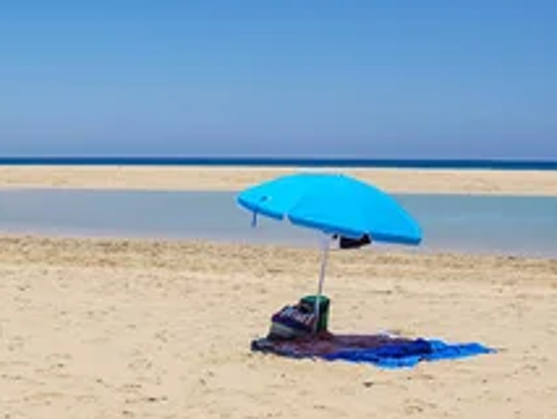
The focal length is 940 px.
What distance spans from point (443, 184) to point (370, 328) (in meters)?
43.2

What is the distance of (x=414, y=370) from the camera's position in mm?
9403

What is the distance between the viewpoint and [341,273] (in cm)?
1702

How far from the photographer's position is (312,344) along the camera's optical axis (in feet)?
32.4

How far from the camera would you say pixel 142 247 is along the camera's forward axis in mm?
20237

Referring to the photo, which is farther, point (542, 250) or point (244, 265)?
point (542, 250)

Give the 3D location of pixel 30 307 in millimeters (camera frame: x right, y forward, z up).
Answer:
(-3242, 11955, -1281)

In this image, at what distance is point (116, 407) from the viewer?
759 cm

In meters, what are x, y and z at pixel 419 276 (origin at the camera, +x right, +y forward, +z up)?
(2.46, 16.92, -1.20)

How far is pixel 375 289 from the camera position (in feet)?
49.4

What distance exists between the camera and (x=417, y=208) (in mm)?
36679

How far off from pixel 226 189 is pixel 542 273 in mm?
30973

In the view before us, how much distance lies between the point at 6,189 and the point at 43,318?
34.3 metres

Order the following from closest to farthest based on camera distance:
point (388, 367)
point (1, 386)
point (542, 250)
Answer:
point (1, 386) → point (388, 367) → point (542, 250)

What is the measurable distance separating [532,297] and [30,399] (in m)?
8.93

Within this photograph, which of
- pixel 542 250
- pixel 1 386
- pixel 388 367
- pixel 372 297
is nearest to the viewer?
pixel 1 386

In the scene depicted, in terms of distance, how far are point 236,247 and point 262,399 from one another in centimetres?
1310

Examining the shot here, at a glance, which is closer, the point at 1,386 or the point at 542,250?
the point at 1,386

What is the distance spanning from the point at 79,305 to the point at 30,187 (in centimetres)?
3510

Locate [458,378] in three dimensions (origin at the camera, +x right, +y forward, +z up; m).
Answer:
(1.70, 9.13, -1.62)

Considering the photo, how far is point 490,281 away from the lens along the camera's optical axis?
16.2 meters

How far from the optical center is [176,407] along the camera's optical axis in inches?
303
